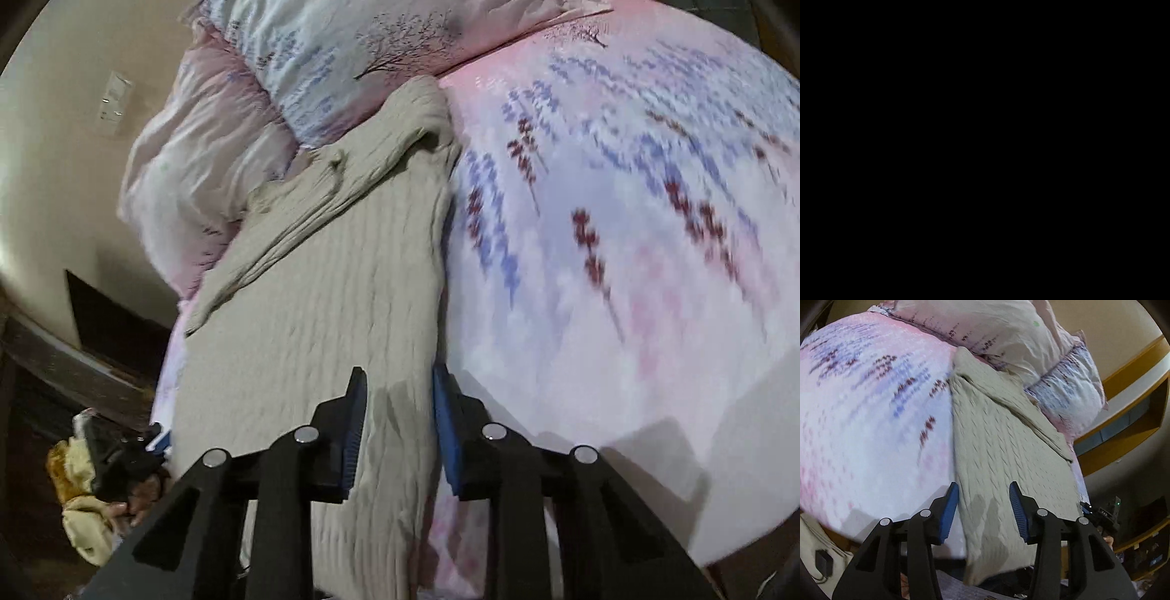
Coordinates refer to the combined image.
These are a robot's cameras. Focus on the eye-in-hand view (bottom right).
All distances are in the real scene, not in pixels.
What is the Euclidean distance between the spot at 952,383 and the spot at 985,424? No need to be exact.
0.08 m
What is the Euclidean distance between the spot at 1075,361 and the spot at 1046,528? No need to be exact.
0.62 m
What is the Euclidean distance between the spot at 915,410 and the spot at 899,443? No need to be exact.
0.05 m
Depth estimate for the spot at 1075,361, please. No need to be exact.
0.40 m
